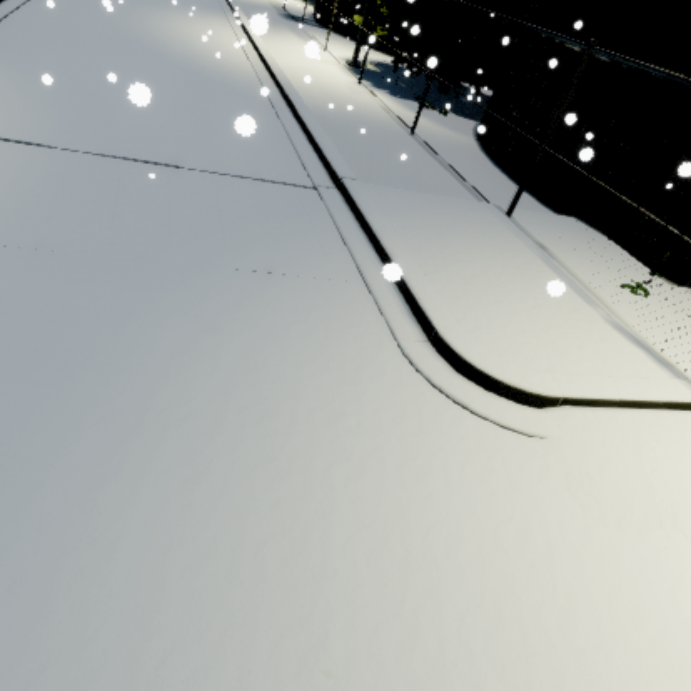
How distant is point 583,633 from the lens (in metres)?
3.92

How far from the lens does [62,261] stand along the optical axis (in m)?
5.59

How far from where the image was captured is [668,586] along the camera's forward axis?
4494 mm

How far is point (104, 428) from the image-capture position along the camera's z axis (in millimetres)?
4078

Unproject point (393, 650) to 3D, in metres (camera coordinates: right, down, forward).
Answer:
(0.28, 1.89, 3.42)

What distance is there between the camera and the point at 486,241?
345 inches

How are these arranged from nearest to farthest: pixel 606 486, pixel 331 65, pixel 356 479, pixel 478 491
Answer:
pixel 356 479 → pixel 478 491 → pixel 606 486 → pixel 331 65

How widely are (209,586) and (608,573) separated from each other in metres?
3.12

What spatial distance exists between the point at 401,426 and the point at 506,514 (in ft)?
3.77

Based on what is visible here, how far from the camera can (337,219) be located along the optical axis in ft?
27.3

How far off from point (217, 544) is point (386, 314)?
3.59 metres

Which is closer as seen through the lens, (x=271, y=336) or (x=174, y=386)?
(x=174, y=386)

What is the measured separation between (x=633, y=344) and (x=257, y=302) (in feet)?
16.1

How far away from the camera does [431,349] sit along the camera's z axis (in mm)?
6122

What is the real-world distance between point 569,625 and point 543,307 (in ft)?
14.2

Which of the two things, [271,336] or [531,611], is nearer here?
[531,611]

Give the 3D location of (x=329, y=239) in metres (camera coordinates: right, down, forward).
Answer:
(-0.25, -1.57, 7.84)

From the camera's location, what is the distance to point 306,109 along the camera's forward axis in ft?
40.5

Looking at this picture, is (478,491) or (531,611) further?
(478,491)

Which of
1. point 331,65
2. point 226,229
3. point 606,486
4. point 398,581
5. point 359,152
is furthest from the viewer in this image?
point 331,65

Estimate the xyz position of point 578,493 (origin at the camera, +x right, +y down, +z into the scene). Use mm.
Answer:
(2088, 1327, 5017)

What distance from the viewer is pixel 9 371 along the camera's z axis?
4.22 m

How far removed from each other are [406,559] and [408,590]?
0.23 meters
